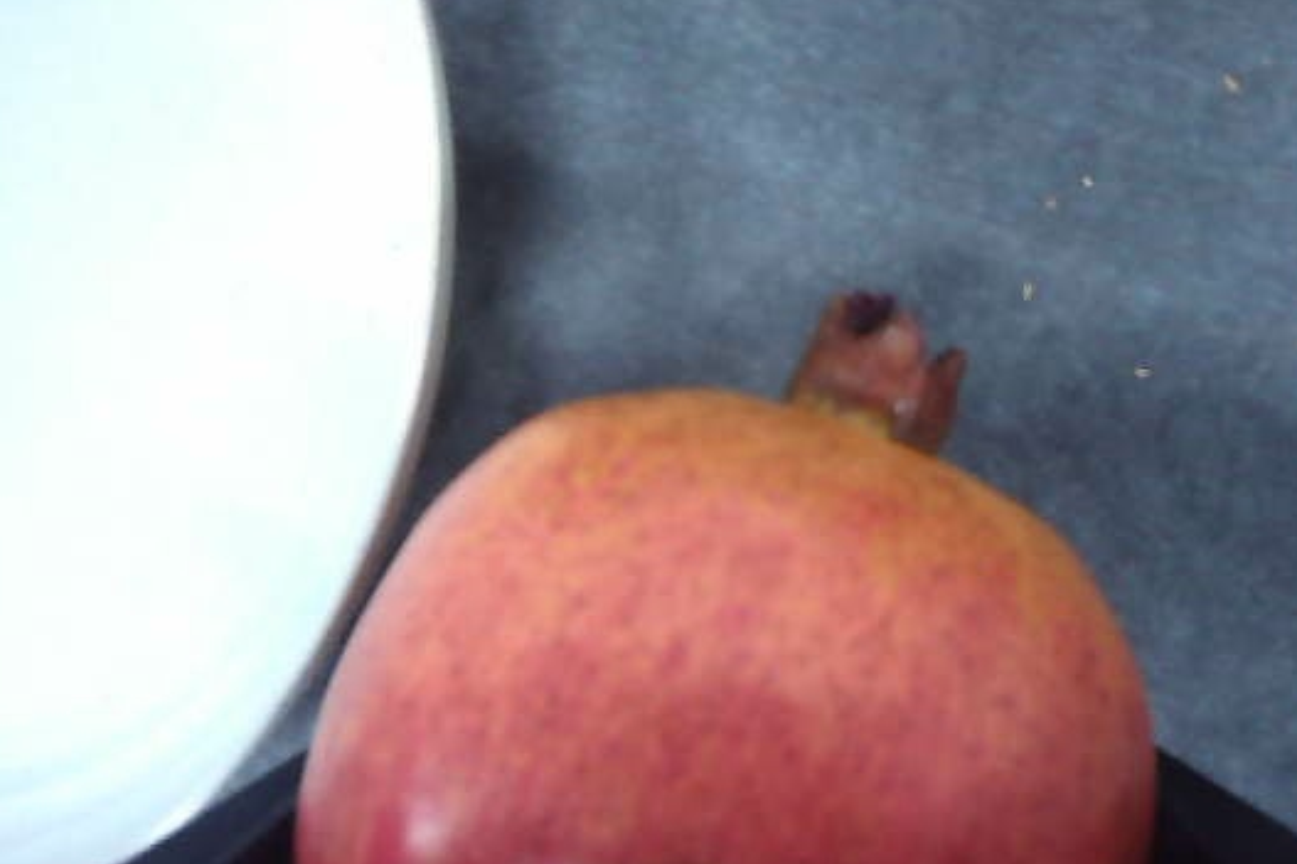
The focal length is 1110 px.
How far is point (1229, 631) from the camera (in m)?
0.13
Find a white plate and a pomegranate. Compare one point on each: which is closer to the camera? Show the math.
White plate: at (139, 350), depth ≈ 16.2 cm
Pomegranate: at (727, 747), depth ≈ 7.2 cm
Compare the depths: 7.2 < 16.2
Closer: pomegranate
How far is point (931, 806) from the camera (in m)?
0.07
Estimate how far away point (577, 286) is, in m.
0.15
